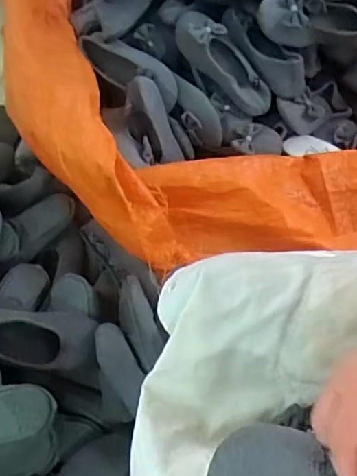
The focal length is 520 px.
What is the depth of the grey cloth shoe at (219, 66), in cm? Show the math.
Edges: (184, 12), (260, 115)
Real span across the line of sight ≈ 24.7 cm
Apparent span = √((260 − 184)² + (115 − 12)²) = 128 px
Distance = focal length × real span / apparent span = 520 × 24.7 / 128 = 100.3 cm
